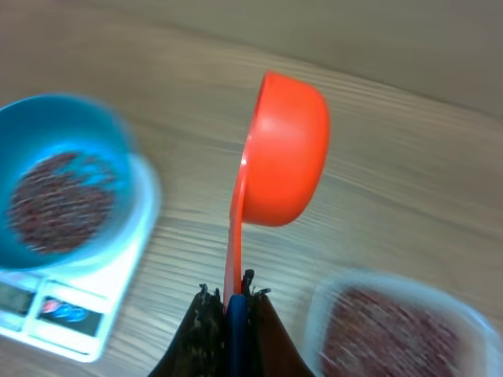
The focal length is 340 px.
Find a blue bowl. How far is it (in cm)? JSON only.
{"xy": [48, 125], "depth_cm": 35.0}
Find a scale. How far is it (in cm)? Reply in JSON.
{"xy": [48, 307], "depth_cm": 33.5}
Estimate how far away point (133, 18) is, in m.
0.502
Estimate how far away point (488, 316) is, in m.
0.358
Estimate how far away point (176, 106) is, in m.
0.447
